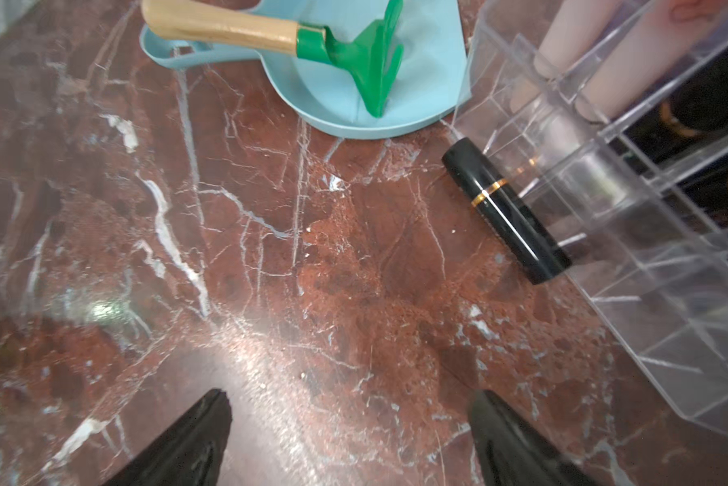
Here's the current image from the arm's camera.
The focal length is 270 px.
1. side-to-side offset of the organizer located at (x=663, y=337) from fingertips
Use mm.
148 mm to the right, approximately.
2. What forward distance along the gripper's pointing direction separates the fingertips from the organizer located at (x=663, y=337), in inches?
Approximately 1.4 in.
